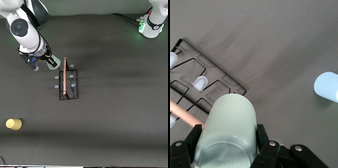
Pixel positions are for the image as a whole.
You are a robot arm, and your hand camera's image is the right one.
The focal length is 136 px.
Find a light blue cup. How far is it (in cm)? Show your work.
Location: (330, 87)
Edge pixels: (328, 99), (337, 74)
Span in the image = sqrt((337 - 328)^2 + (99 - 74)^2) = 27 px
Real span: about 6.9 cm
Depth = focal length * real span / span in the image = 136 * 6.9 / 27 = 34.8 cm
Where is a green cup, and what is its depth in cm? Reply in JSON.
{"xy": [229, 126], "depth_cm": 12.4}
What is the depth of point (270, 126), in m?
0.436
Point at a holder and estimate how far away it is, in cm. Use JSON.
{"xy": [227, 78], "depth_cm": 38.8}
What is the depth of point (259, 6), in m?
0.338
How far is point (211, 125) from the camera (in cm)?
13.1
